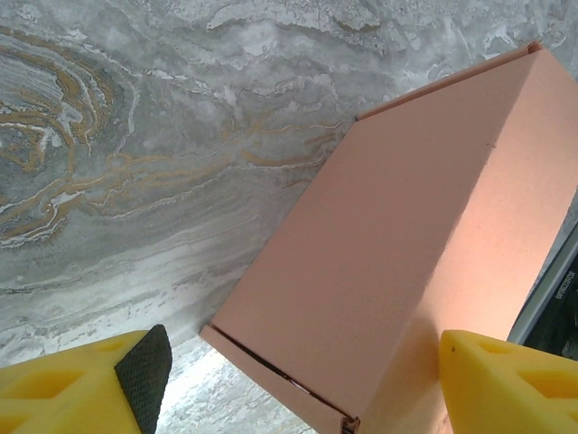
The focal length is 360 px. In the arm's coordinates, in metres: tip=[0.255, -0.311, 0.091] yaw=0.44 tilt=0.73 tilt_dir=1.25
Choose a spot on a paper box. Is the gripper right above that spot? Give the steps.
Paper box: pixel (420, 234)
Where the gripper would land: (204, 302)
Error right in the picture ≈ 0.038 m
Error up in the picture ≈ 0.031 m
Picture right, in the arm's axes = (cos(yaw), sin(yaw)) = (cos(0.44), sin(0.44)) = (0.905, 0.426)
Picture up, in the arm's axes = (-sin(yaw), cos(yaw)) = (-0.426, 0.905)
Move = error right * picture right + error up * picture up = 0.038 * (0.905, 0.426) + 0.031 * (-0.426, 0.905) = (0.021, 0.044) m
Target = tip + move = (0.255, -0.311) + (0.021, 0.044) = (0.276, -0.267) m
Distance to move = sqrt(0.021^2 + 0.044^2) = 0.049 m
Lined up (within 0.02 m)? 0.049 >= 0.02, so no
